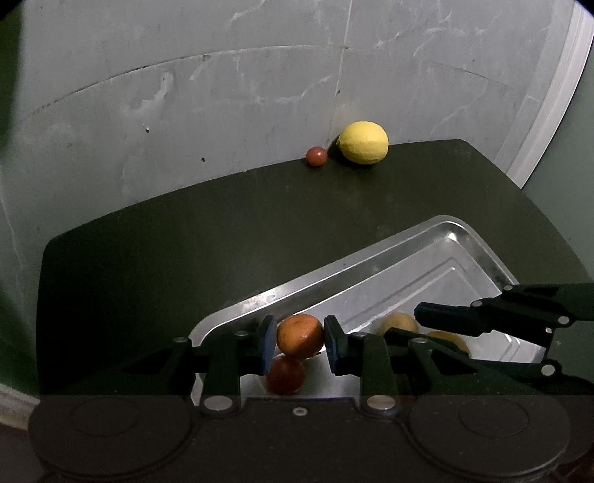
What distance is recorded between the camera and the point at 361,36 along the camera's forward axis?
0.710ft

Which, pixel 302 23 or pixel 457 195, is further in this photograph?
pixel 457 195

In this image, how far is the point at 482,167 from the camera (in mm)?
364

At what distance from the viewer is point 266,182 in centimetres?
27.1

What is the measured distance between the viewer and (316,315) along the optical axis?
0.631 feet

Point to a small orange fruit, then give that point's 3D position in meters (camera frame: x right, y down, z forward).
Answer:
[300, 335], at (-0.002, 0.038, 0.134)

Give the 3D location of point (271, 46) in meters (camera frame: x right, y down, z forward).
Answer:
(-0.029, -0.191, 0.197)

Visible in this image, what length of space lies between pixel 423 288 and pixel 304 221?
11.8 centimetres

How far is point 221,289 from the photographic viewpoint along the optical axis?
0.647 feet

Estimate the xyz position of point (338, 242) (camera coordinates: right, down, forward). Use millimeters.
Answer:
(29, -14, 235)

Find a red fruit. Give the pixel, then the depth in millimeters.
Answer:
[284, 375], 141 millimeters

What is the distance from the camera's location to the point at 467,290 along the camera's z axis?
0.220 meters

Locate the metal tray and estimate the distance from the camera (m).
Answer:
(426, 253), 0.237 m

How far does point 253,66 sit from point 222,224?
0.489ft

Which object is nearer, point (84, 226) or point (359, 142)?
point (84, 226)

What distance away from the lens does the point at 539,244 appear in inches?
10.96

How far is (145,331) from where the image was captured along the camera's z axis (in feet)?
0.557

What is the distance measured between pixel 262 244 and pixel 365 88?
0.705ft

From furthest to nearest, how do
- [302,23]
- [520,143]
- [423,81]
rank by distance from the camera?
[520,143]
[423,81]
[302,23]

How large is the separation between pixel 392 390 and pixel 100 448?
70 millimetres
